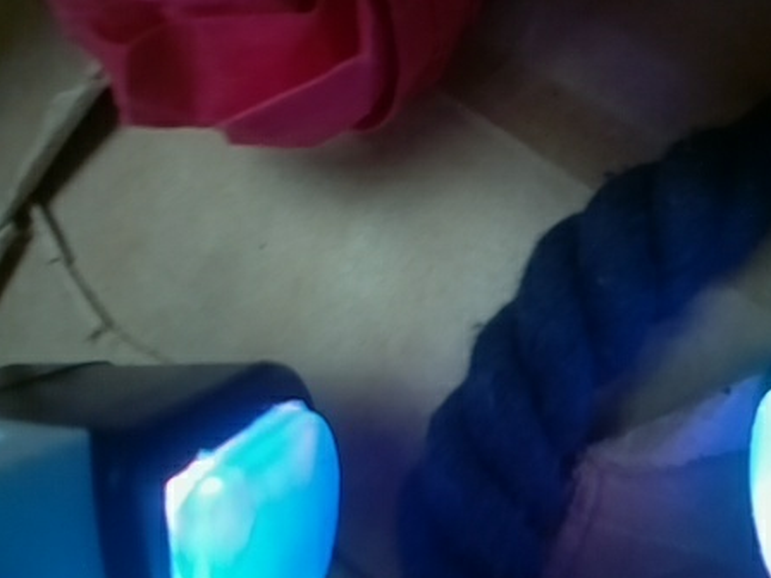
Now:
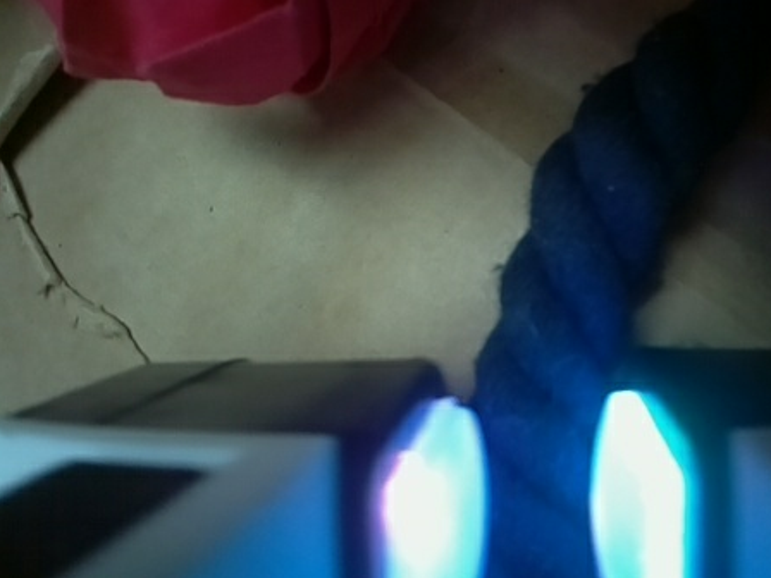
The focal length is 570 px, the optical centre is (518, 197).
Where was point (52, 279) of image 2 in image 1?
[99, 325]
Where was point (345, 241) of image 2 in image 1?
[406, 274]
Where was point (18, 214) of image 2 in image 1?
[58, 258]
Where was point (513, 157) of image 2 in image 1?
[576, 182]
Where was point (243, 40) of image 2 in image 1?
[318, 89]
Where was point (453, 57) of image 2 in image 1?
[506, 83]
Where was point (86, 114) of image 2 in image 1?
[124, 152]
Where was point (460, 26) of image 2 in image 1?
[511, 51]
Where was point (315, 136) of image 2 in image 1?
[369, 169]
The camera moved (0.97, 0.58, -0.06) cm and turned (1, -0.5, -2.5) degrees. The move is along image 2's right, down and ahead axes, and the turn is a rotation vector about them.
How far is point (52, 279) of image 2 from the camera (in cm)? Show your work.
Same point in image 1: (99, 325)
Lens distortion: too large to triangulate
Estimated depth ≈ 9.1 cm
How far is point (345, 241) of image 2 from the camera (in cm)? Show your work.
Same point in image 1: (406, 274)
Lens distortion: small
Without the rotation = (406, 274) rotated by (-1, 0.5, 2.5) degrees = (407, 279)
Disparity in x = 407 - 345 = 62 px
Pixels from centre = 407 - 518 = -111 px
Depth = (focal length · move right - pixels from centre · move ahead) / disparity = (570 · 0.97 - (-111) · (-0.06)) / 62 = (552.9 - 6.66) / 62 = 546.24 / 62 = 8.8 cm
